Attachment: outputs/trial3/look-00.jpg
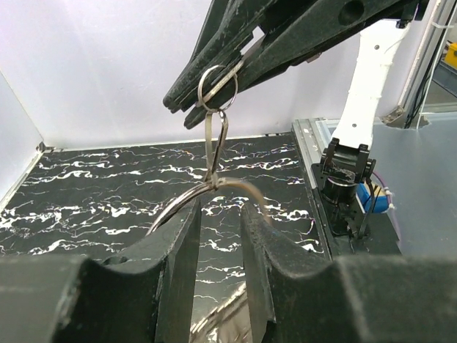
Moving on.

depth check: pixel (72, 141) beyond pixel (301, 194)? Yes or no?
yes
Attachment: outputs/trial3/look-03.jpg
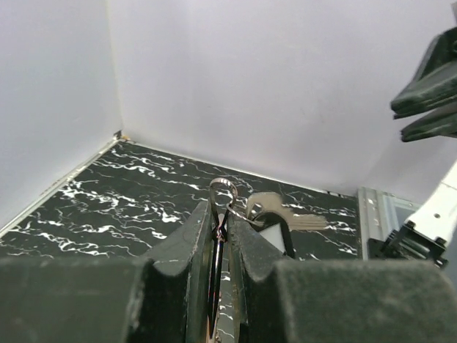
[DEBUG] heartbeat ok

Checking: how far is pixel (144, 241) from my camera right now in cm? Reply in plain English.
Measured from the camera, pixel (144, 241) is 59.1 cm away.
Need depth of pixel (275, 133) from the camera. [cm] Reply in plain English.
Measured from the camera, pixel (275, 133) is 77.0 cm away.
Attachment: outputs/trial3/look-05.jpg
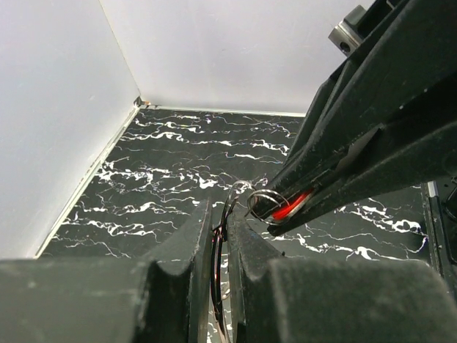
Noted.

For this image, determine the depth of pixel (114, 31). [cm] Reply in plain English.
The depth at pixel (114, 31) is 73.9 cm.
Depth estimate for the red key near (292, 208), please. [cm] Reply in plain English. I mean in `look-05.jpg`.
Relative to the camera, the red key near (292, 208) sits at a depth of 11.8 cm.
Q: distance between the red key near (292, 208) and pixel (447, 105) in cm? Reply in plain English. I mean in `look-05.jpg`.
A straight line from the red key near (292, 208) to pixel (447, 105) would be 6.1 cm long.
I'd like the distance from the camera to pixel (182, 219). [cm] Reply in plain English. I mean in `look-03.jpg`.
The depth of pixel (182, 219) is 64.8 cm.
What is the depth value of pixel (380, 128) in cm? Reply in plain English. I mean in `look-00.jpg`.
By my estimate, pixel (380, 128) is 76.6 cm from the camera.
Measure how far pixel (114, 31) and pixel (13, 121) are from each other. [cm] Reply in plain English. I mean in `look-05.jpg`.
A straight line from pixel (114, 31) to pixel (13, 121) would be 35.4 cm long.
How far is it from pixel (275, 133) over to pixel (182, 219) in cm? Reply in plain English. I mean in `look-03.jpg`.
The estimated distance from pixel (182, 219) to pixel (275, 133) is 33.3 cm.
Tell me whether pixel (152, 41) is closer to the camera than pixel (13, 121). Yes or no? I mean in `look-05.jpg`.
no
